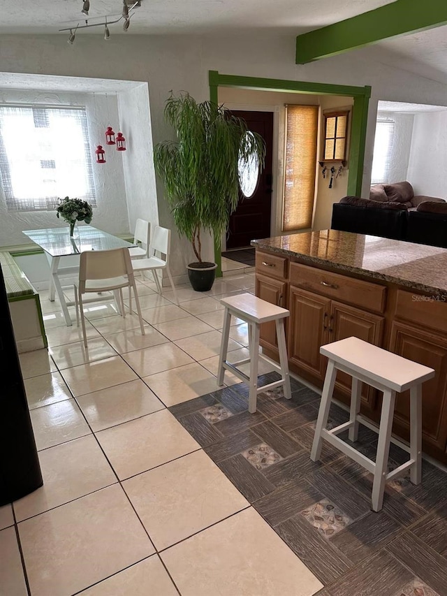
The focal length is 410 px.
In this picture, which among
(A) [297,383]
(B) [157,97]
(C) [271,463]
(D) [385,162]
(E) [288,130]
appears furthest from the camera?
(D) [385,162]

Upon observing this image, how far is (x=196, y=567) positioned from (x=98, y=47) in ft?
13.7

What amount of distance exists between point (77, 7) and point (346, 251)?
8.70 ft

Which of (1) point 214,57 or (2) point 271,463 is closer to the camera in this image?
(2) point 271,463

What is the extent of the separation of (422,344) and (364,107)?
495 centimetres

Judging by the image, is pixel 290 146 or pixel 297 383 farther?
pixel 290 146

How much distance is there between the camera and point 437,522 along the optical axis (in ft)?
5.33

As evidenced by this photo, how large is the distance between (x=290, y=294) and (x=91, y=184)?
3.68 metres

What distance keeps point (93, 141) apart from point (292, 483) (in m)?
4.71

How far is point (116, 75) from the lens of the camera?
3947 mm

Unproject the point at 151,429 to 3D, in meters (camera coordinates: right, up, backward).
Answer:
(-0.39, -0.72, -2.22)

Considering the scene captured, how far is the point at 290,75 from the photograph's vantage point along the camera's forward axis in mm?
4914

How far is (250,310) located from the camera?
2314mm

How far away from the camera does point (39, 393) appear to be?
2615 mm

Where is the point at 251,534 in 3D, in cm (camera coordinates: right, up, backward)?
(11, -92, -158)

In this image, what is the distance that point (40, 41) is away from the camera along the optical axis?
3.55 m

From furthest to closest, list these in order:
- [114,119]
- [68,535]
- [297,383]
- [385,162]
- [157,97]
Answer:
[385,162], [114,119], [157,97], [297,383], [68,535]

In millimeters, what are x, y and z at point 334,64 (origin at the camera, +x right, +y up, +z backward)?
(1430, 3014, -5270)

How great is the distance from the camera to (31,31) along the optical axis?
11.2 feet

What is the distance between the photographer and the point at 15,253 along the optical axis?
448cm

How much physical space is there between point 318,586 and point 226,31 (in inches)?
181

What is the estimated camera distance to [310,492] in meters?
1.78

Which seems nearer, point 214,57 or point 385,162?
point 214,57
